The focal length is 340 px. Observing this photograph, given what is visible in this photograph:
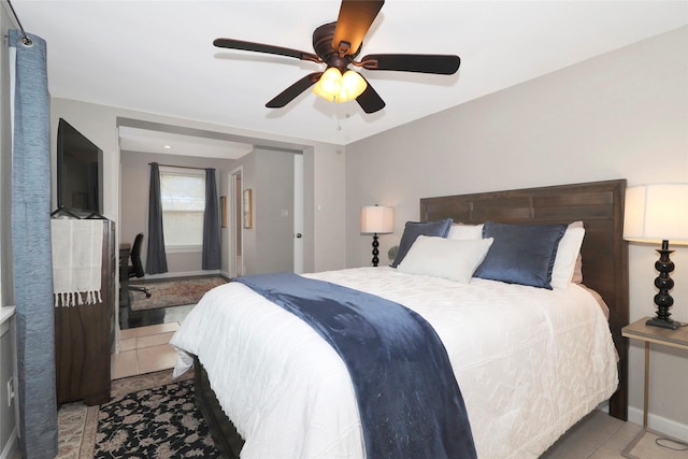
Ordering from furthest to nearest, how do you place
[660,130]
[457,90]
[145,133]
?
1. [145,133]
2. [457,90]
3. [660,130]

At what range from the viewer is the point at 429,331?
1328 millimetres

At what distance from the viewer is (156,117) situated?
3578 millimetres

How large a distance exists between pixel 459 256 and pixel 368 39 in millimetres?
1557

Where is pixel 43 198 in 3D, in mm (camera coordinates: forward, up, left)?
(1763, 161, 1555)

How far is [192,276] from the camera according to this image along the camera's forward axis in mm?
7125

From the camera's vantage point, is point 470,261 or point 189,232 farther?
point 189,232

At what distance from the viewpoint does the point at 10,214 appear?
6.30 ft

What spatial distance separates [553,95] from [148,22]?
282 centimetres

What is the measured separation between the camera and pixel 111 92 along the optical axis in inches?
119

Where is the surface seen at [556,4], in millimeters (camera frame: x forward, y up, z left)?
(1843, 1216, -1149)

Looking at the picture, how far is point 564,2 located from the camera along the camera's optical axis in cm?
183

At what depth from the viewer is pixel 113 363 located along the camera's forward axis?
2986 mm

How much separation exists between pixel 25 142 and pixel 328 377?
6.30 feet

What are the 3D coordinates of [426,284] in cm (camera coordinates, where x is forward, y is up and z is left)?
(224, -36, -54)

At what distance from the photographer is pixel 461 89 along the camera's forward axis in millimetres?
2979

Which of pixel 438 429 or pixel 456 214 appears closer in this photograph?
pixel 438 429

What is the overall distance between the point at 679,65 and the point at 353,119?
2.65 m

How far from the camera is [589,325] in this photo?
1.95 meters

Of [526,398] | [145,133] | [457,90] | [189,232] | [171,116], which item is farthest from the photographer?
[189,232]

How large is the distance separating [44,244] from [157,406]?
1.25 metres

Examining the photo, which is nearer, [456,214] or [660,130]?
[660,130]

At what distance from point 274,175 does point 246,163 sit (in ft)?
2.53
